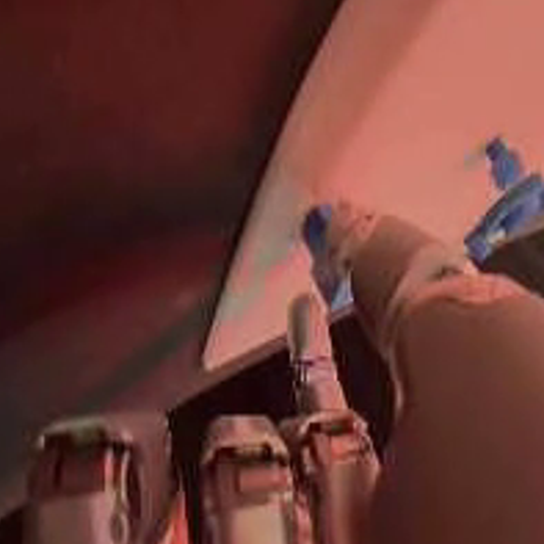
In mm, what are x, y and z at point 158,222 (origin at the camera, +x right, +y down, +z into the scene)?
(-31, -11, 103)

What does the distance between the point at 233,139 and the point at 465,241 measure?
0.811 ft

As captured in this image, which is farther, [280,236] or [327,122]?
[280,236]

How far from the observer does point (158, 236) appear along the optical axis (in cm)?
10.8

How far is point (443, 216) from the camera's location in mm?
207

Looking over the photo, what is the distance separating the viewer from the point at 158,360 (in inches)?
6.37

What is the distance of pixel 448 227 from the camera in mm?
234

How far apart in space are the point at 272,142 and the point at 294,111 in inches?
0.43

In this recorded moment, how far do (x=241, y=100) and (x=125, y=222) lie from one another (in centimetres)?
3.7

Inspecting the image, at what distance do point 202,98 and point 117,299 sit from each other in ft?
0.20

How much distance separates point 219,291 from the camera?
0.15 metres

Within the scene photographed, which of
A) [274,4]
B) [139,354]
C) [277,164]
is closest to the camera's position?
[274,4]

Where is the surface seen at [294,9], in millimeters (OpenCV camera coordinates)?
(2, -44, 74)

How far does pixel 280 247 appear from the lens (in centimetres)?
14.0

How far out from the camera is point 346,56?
0.08 m

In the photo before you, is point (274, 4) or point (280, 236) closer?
point (274, 4)

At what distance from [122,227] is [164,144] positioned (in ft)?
0.07

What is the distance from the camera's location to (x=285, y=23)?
7.6 cm

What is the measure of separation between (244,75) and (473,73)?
57 mm

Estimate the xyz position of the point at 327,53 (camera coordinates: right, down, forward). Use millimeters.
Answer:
(10, -40, 82)

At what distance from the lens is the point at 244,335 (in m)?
0.19

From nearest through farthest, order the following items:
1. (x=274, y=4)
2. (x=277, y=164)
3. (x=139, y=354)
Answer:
(x=274, y=4), (x=277, y=164), (x=139, y=354)
